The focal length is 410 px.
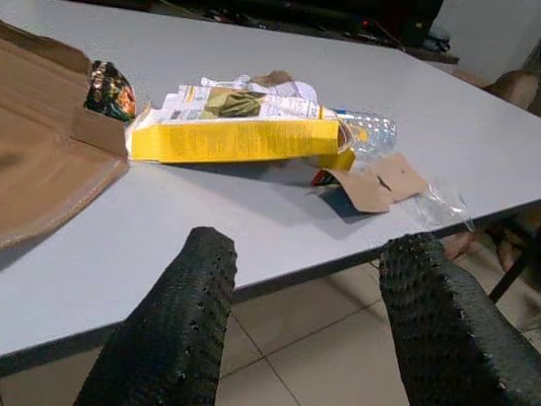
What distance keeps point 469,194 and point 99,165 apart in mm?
379

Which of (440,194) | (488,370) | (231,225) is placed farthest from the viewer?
(440,194)

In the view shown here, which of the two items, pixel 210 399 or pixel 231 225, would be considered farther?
pixel 231 225

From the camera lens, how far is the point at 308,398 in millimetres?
939

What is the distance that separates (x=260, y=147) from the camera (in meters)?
0.341

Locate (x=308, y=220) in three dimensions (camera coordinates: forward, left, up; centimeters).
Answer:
(34.1, -3.1, -1.5)

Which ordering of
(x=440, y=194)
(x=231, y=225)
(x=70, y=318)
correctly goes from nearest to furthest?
(x=70, y=318) < (x=231, y=225) < (x=440, y=194)

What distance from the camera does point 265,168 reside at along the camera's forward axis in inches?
15.57

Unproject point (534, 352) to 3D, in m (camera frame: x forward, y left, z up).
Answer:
(0.060, -0.040, -0.023)

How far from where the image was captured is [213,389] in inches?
2.98

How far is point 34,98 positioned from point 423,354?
34.3 cm

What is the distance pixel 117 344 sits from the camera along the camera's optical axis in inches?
2.50

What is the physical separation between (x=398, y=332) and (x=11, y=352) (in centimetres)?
18.2

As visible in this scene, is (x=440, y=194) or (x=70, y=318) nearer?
(x=70, y=318)

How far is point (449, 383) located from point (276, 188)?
12.17 inches

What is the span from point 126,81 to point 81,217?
0.166m

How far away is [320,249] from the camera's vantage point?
31.2 cm

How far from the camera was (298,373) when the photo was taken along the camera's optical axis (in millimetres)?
987

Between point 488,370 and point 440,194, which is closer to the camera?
point 488,370

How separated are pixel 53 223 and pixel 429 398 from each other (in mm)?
246

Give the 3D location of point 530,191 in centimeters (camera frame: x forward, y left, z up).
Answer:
(51.1, -32.8, 1.5)

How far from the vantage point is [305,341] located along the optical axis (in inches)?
42.08

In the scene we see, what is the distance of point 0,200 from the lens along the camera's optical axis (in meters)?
0.263
